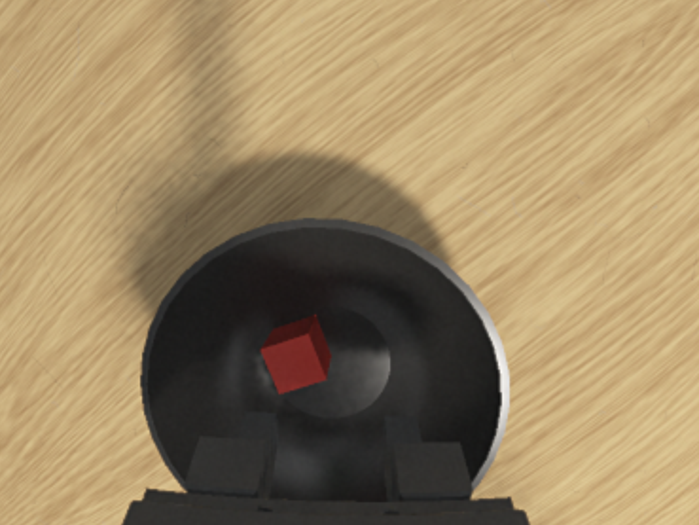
**Question:** Please estimate how far the block at (296, 355) lies from the point at (300, 165). Answer in inches. Return JSON.
**Answer:** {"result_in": 3.2}

**Question:** camera to the bowl at (368, 336) distance pls
Answer in inches. Return JSON.
**Answer:** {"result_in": 8.5}

**Question:** quick q: the point at (633, 442) farther from cam than the point at (222, 281)? Return JSON.
**Answer:** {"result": true}

**Question:** What depth would a depth sensor at the camera report for the block at (296, 355)? Answer in inches. Return JSON.
**Answer:** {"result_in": 7.5}

**Question:** What's the distance to the point at (446, 228) from the camera position? Answer in inches. Return JSON.
**Answer:** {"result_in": 8.3}

